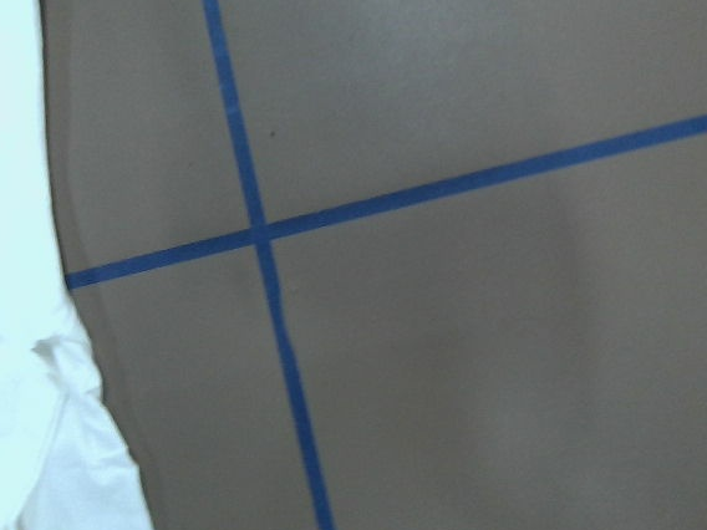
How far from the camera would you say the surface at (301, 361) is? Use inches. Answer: About 13 in.
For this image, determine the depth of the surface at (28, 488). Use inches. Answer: Its depth is about 14 in.
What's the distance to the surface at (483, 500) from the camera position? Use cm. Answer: That's 32 cm.
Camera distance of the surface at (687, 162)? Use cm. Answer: It's roughly 31 cm from the lens.
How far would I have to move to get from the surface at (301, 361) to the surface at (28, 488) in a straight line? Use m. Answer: They're about 0.19 m apart.
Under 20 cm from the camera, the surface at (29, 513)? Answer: No
